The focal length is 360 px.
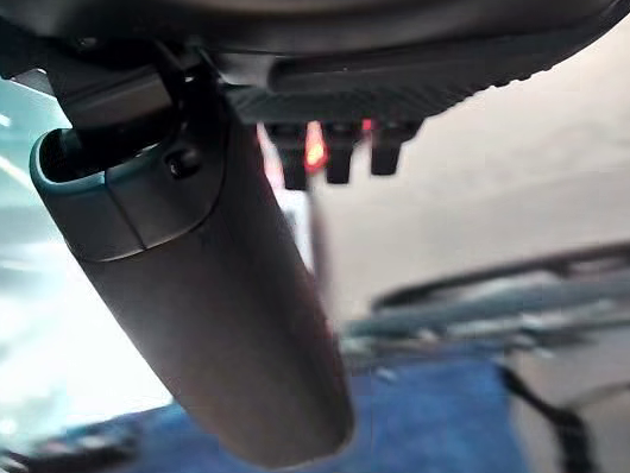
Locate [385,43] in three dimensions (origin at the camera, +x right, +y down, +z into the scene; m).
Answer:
(0.010, -0.028, 0.053)

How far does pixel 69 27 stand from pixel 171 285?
0.134 feet

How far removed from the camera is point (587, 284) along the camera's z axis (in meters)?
0.31

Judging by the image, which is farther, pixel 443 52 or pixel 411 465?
pixel 411 465

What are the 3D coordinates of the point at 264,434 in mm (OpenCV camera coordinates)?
(-12, 45, 81)

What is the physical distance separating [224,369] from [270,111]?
54 mm

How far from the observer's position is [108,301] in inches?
2.45

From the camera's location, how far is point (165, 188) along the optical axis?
0.06m

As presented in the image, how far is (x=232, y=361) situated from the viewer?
0.233ft

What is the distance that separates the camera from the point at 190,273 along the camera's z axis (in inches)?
2.43

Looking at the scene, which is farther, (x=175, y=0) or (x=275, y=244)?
(x=275, y=244)

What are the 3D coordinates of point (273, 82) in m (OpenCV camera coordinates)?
(-0.007, -0.025, 0.059)

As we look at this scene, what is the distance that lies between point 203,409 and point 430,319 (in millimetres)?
349

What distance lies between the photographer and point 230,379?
73mm

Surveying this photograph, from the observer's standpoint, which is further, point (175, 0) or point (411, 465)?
point (411, 465)

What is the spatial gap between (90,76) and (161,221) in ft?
0.08

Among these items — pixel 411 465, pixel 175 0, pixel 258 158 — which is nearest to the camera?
pixel 175 0

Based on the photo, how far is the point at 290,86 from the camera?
6.0 centimetres

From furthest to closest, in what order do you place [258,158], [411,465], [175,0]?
[411,465] → [258,158] → [175,0]

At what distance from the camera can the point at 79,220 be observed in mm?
56

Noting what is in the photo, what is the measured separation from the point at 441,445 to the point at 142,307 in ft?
1.28

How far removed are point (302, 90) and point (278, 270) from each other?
0.03 metres

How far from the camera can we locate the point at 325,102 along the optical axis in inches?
2.80
